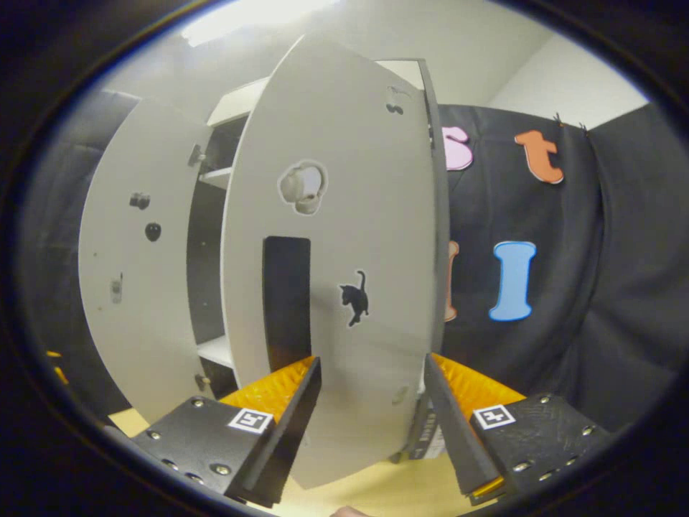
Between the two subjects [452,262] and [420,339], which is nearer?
[420,339]

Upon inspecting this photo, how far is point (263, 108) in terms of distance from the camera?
15.5cm

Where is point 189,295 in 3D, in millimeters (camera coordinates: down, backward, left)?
(91, -433, 357)

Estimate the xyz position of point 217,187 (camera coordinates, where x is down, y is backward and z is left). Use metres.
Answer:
(-0.206, -0.506, 0.333)

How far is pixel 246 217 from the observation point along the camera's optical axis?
6.36 inches

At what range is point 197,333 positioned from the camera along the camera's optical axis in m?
0.443

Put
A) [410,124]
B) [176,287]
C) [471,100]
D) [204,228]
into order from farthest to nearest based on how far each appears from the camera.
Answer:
[471,100] → [204,228] → [176,287] → [410,124]

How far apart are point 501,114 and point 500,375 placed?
1.239 meters

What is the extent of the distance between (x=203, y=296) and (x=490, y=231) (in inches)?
34.96

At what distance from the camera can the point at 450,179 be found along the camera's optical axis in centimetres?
70.9

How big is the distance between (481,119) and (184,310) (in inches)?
47.54

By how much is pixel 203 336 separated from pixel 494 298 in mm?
900

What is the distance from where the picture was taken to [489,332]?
0.669m

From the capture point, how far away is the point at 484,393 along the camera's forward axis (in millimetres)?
77

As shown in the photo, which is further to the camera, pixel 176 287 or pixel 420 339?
pixel 176 287

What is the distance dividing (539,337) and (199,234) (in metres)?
1.156

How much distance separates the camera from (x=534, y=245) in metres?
0.600

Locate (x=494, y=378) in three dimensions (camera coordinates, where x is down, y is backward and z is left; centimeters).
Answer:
(55.2, -65.5, -58.9)

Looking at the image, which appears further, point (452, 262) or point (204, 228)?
point (452, 262)

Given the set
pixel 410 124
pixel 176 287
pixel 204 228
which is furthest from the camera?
pixel 204 228

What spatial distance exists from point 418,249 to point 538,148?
858 mm

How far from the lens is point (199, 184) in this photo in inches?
17.22

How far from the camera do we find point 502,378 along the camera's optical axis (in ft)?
2.109
